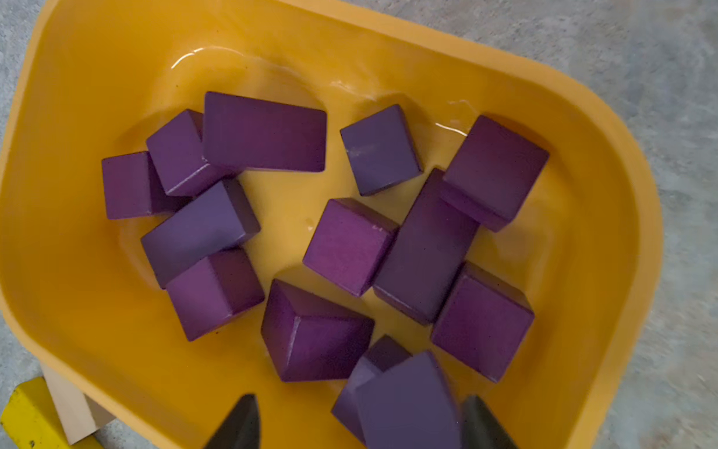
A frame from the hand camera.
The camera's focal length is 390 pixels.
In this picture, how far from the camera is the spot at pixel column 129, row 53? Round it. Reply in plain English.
The spot at pixel column 129, row 53 sits 7 inches from the camera.
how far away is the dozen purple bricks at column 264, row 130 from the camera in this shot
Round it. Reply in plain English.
Along the camera's viewing axis, the dozen purple bricks at column 264, row 130 is 6 inches out.
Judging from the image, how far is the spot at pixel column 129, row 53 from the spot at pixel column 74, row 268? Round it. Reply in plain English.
distance from the spot at pixel column 129, row 53 to the spot at pixel column 74, row 268 is roughly 4 inches
